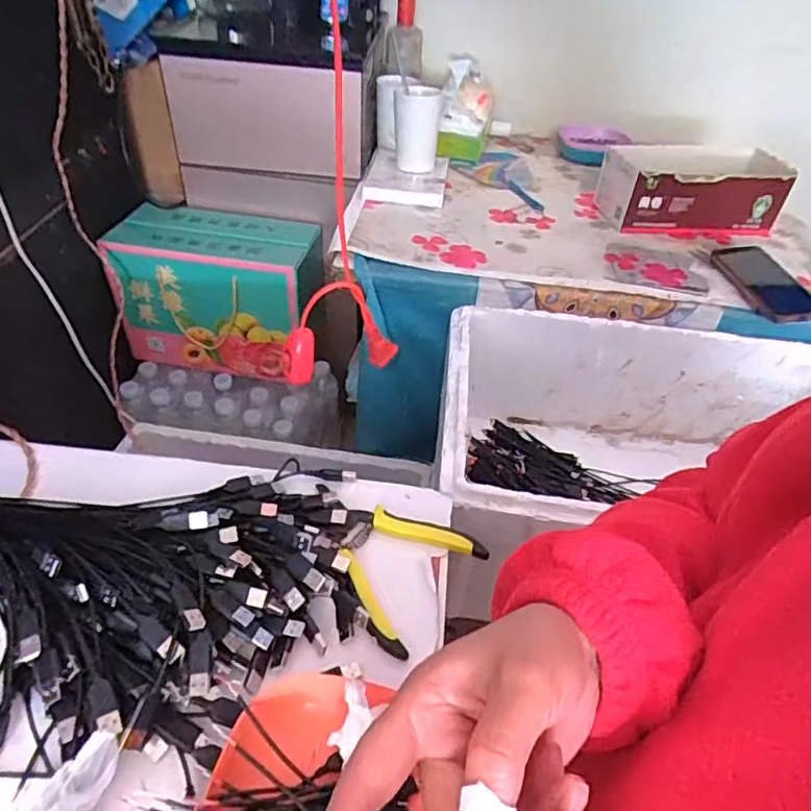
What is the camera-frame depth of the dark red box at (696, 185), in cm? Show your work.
Opposite edges: (597, 186), (790, 193)
Physical span across the line of sight ≈ 30.6 cm
Apparent span = √((790 - 597)² + (193 - 186)²) = 193 px
Focal length ≈ 600 px
Distance from the camera = focal length · physical span / apparent span = 600 · 30.6 / 193 = 95.1 cm
